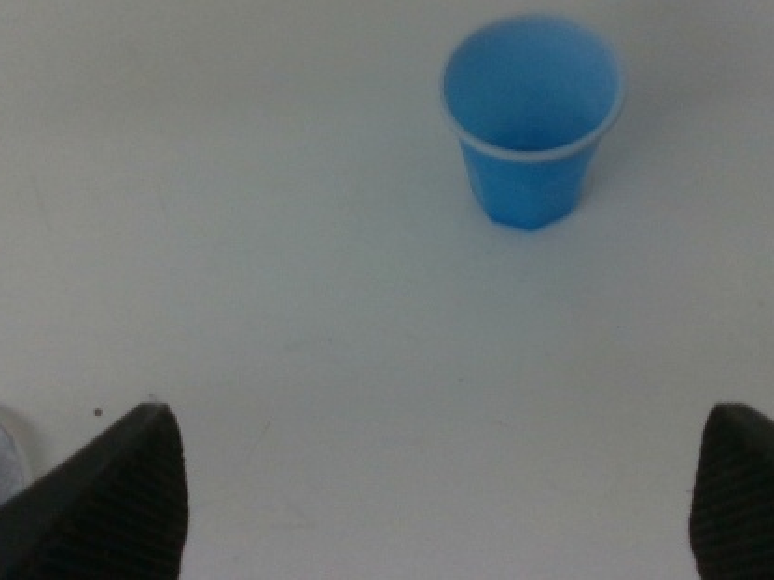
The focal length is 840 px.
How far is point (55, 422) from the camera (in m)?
0.35
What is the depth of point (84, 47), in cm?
46.1
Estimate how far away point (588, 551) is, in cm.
30.8
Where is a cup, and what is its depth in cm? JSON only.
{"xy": [532, 73], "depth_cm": 34.8}
